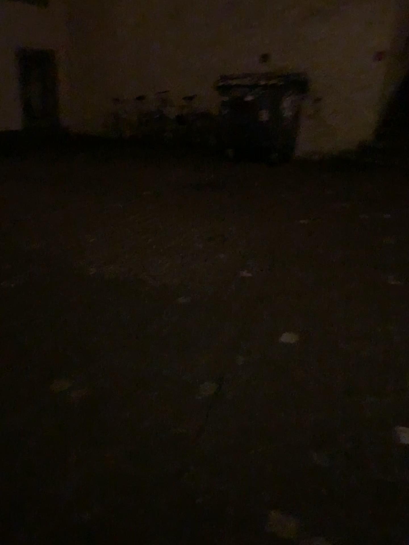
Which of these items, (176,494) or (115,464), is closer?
(176,494)

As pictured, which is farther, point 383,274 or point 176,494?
point 383,274

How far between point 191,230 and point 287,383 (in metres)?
2.57

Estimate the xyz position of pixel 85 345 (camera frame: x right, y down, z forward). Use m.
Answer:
(-0.64, 0.42, 2.43)

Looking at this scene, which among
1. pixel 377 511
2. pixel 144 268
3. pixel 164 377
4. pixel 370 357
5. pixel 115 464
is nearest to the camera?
pixel 377 511

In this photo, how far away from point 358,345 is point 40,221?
3.36 meters

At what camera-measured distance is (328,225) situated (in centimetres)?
466

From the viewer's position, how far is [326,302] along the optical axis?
3078mm

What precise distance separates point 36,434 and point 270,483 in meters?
0.93

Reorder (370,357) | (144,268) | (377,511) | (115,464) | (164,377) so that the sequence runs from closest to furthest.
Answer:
(377,511), (115,464), (164,377), (370,357), (144,268)

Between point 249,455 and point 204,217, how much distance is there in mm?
3421

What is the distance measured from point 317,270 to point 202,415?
6.63 feet

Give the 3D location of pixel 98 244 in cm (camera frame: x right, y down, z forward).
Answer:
(-94, -19, 401)

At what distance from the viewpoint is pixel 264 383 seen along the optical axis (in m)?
2.15

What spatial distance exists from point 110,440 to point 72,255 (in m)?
2.21

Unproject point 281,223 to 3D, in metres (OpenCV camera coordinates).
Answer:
(0.81, -0.45, 4.72)

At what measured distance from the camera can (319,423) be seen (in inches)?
75.2

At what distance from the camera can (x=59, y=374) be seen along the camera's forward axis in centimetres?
217

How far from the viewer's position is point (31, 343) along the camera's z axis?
2.43 metres

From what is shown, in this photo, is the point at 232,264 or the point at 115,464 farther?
the point at 232,264

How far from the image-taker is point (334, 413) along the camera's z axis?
1.97 meters

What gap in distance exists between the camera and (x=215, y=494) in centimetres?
158

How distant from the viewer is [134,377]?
7.12 feet
